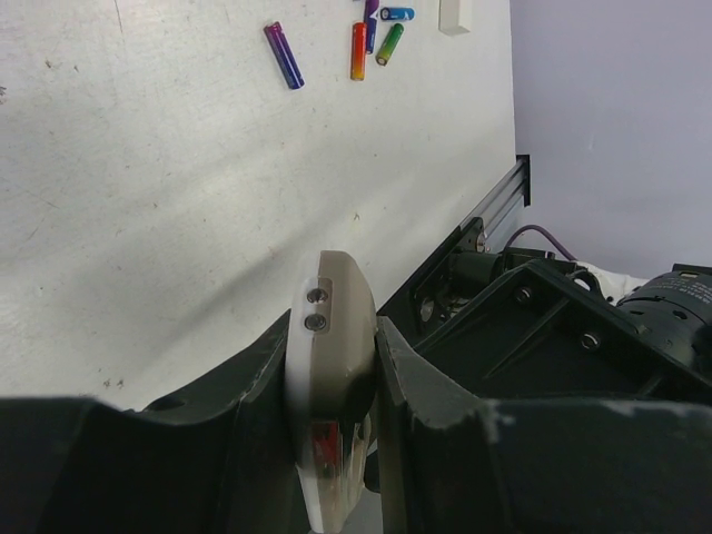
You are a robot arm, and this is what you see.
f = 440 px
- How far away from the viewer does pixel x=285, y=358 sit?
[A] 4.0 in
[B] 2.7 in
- A
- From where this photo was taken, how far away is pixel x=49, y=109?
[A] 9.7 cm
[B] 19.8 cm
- B
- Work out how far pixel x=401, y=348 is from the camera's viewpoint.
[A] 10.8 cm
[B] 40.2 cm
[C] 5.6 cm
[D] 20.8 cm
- A
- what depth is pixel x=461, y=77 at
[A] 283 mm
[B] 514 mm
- B
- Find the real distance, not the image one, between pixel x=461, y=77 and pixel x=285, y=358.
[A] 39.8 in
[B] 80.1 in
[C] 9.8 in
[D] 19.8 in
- D
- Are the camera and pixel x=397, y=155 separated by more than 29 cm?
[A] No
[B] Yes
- B
